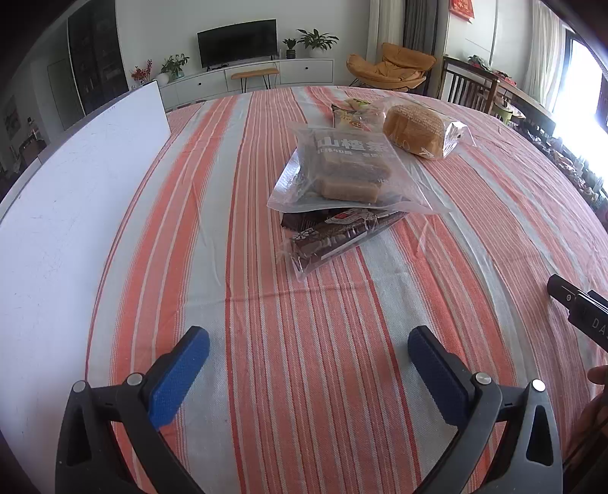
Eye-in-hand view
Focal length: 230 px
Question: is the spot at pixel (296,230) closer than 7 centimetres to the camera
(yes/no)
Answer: No

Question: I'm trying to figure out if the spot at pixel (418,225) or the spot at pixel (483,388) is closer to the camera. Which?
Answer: The spot at pixel (483,388)

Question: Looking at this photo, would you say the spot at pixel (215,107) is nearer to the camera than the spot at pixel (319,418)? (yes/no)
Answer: No

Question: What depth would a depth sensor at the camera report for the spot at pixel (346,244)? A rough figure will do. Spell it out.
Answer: Thirteen centimetres

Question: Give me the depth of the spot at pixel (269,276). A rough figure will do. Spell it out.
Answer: Thirteen centimetres

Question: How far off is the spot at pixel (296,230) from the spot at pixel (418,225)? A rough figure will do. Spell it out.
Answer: Nine centimetres

